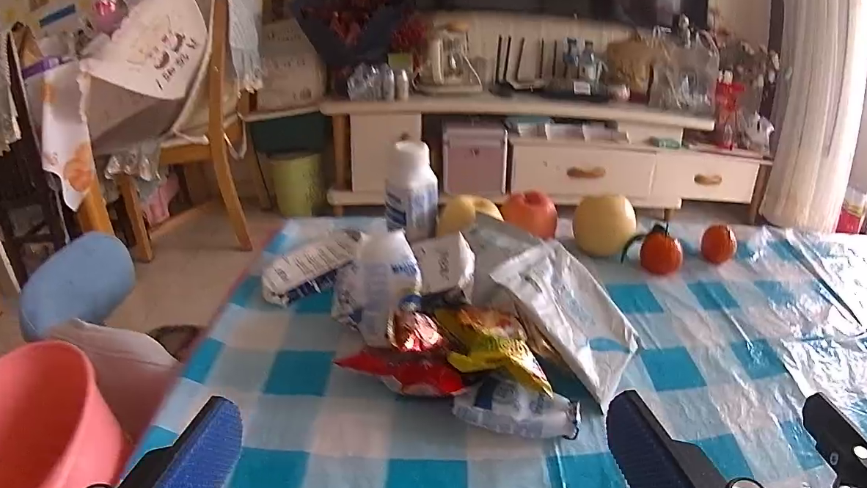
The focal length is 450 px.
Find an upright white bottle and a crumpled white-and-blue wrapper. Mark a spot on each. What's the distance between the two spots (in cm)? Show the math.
Upright white bottle: at (411, 191), depth ≈ 48.4 cm
Crumpled white-and-blue wrapper: at (518, 412), depth ≈ 30.7 cm
Offset across the image ≈ 20.4 cm
Depth offset = 48.4 − 30.7 = 17.7 cm
Total distance = √(offset across the image² + depth offset²) = √(20.4² + 17.7²) = 27.0 cm
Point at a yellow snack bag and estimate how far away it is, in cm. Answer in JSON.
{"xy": [496, 349], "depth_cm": 31.1}
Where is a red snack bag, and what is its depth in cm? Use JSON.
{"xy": [408, 371], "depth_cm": 33.8}
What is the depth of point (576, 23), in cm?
153.3
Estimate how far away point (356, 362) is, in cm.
35.1
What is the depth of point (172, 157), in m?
1.283
